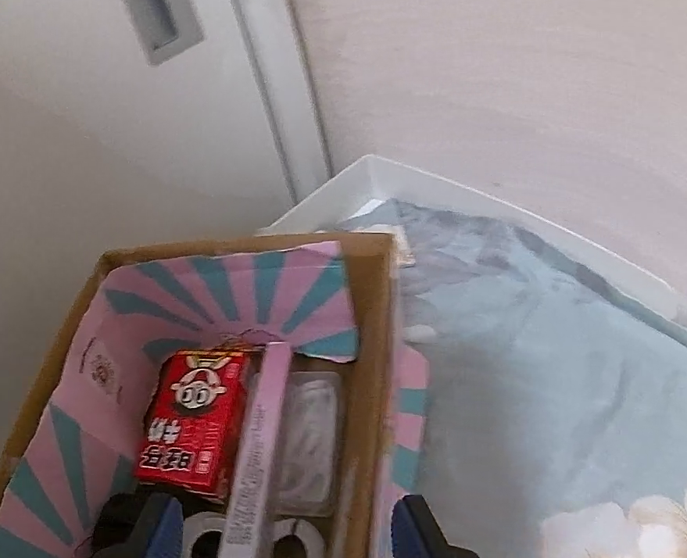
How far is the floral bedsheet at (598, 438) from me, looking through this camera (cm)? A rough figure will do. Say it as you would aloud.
twenty-two centimetres
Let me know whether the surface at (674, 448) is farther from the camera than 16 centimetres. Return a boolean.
true
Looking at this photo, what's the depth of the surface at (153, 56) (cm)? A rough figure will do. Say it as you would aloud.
twenty-seven centimetres
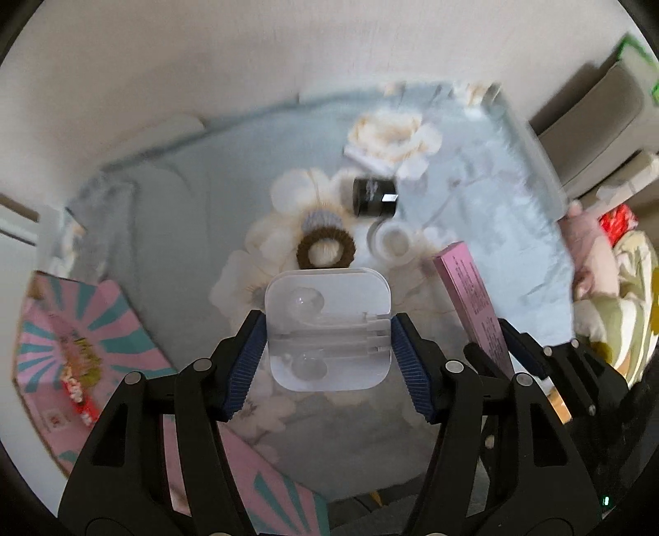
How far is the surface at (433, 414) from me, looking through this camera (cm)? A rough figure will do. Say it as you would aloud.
six centimetres
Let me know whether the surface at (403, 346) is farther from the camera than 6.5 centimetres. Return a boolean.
true
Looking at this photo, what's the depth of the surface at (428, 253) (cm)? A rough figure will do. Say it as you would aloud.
twenty-four centimetres
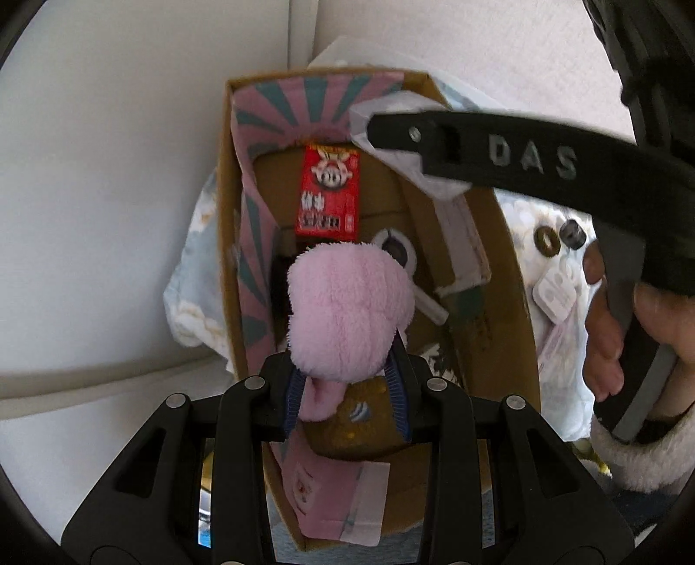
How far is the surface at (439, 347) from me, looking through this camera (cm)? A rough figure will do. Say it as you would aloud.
twenty-two centimetres
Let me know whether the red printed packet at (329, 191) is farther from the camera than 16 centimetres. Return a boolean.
true
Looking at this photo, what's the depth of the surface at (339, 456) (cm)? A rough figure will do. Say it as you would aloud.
nineteen centimetres
